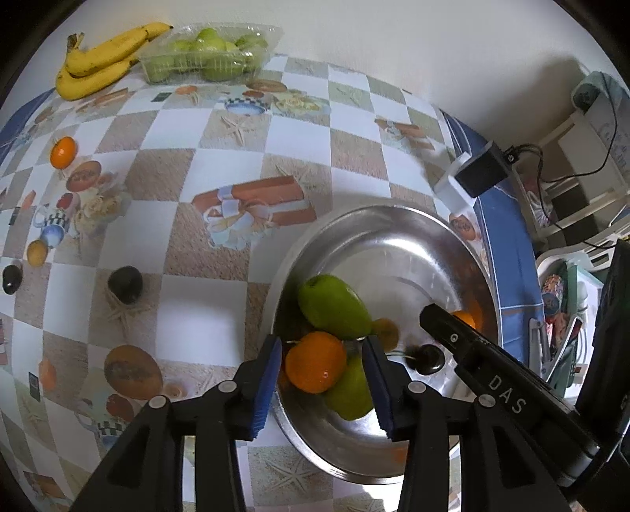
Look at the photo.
Treated as a south-up map, would the orange at (315,363) lie to the north of the dark fruit at (125,281)?
[a] yes
[b] no
Answer: [a] yes
To blur out the dark fruit at (125,281) for privacy, which half of the image should I blur, left or right?
[a] right
[b] left
Answer: [b] left
Would a robot that believes the dark fruit at (125,281) is further right than the orange at (315,363) in this view be mistaken?
[a] yes
[b] no
Answer: [a] yes
